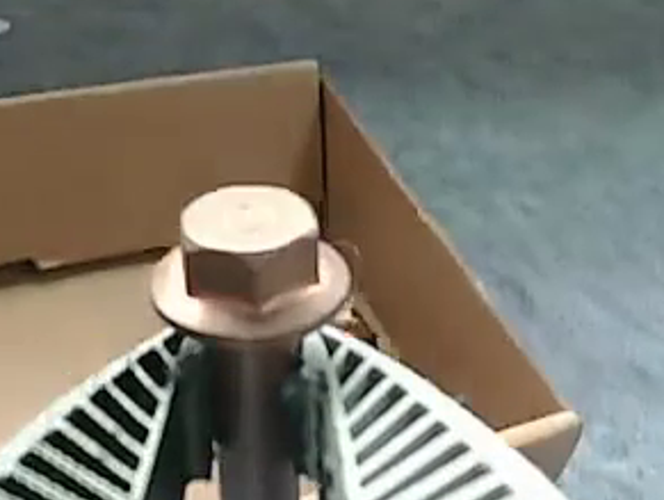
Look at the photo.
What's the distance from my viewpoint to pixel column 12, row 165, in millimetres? It's 303 millimetres away.
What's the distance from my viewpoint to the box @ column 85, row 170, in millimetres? It's 314 millimetres away.
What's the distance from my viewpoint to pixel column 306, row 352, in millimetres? It's 120 millimetres away.
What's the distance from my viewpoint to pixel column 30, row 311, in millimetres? It's 310 millimetres away.
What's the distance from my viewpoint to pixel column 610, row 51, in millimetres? It's 492 millimetres away.
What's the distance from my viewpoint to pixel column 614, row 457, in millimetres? It's 312 millimetres away.
